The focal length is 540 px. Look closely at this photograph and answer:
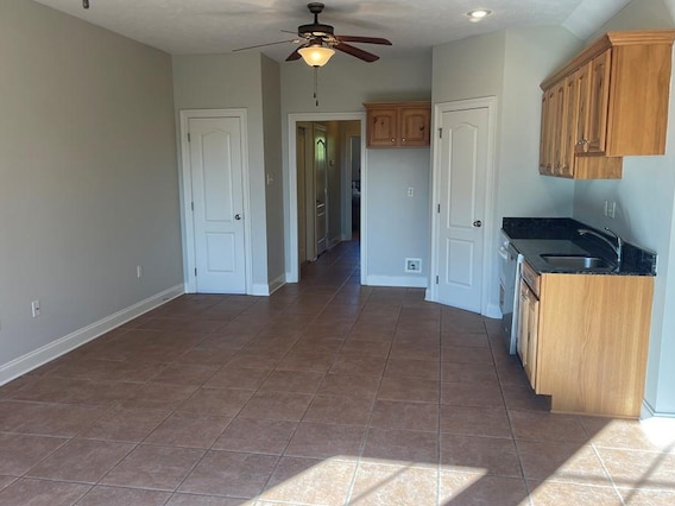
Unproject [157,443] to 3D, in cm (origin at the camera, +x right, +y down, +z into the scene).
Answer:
(-98, 104, 296)

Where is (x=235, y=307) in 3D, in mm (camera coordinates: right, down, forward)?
(-1093, 582, 5851)

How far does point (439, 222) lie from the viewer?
5898mm

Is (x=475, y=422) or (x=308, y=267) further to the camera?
(x=308, y=267)

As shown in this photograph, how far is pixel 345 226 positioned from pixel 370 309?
5242mm

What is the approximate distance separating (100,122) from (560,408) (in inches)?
169

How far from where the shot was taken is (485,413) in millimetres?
3308

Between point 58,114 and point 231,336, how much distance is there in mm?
2280

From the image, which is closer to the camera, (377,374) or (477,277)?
(377,374)

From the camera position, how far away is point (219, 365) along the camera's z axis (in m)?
4.14

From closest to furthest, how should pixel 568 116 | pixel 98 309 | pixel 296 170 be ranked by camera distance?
pixel 568 116
pixel 98 309
pixel 296 170

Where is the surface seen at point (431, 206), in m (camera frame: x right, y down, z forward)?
(1.03, -0.51, 5.94)

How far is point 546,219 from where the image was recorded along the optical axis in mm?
5085

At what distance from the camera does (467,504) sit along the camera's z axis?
2.43 m

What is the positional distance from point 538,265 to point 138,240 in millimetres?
3829

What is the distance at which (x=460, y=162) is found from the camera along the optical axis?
5566 mm

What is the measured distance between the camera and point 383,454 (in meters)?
2.85

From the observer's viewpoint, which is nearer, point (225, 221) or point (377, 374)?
point (377, 374)

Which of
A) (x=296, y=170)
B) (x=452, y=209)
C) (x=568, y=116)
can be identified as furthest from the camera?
(x=296, y=170)

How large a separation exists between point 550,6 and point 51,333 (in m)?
4.66

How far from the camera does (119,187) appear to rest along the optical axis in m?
5.09

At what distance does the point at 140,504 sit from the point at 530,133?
435 cm

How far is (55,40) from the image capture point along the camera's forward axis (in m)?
4.23
